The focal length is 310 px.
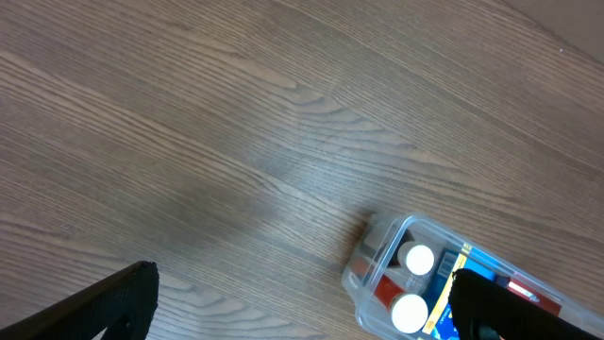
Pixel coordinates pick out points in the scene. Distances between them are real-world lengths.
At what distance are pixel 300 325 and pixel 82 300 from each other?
37.4 cm

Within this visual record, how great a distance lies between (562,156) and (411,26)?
0.311 m

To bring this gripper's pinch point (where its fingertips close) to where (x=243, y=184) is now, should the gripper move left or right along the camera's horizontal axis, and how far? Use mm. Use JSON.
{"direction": "left", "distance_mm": 74}

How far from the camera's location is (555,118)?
18.39 inches

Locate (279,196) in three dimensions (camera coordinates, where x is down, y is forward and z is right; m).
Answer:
(0.033, 0.391, -0.031)

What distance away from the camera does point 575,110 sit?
0.473 metres

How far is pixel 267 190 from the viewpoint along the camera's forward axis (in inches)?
15.28

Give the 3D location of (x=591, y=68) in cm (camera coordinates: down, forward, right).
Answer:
(-16.1, 47.8, 45.2)

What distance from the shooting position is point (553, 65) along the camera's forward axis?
0.466 meters

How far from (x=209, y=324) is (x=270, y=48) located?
353mm

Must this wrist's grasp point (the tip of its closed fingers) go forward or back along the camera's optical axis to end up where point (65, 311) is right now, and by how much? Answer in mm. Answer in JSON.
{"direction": "back", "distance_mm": 33}

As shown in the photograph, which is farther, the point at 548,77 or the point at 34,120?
the point at 548,77

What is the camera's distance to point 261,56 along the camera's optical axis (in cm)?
38.7

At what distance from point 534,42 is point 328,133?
0.354m

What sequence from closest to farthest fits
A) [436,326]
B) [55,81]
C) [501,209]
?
[55,81] → [436,326] → [501,209]

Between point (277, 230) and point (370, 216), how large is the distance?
0.412ft

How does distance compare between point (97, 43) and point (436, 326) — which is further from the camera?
point (436, 326)

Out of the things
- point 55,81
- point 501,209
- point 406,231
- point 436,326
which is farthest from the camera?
point 501,209

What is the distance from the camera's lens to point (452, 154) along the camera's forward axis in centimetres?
43.6

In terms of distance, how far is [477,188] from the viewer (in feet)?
1.453

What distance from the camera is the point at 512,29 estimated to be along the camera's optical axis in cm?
45.3

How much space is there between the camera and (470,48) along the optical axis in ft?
1.444

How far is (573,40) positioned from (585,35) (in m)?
0.020

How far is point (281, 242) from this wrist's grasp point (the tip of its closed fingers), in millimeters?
303

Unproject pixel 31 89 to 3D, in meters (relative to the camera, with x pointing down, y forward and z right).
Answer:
(-0.092, 0.341, -0.307)

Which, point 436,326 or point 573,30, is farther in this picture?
point 573,30

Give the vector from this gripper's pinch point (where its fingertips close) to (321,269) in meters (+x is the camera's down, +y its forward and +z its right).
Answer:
(0.095, 0.306, 0.024)
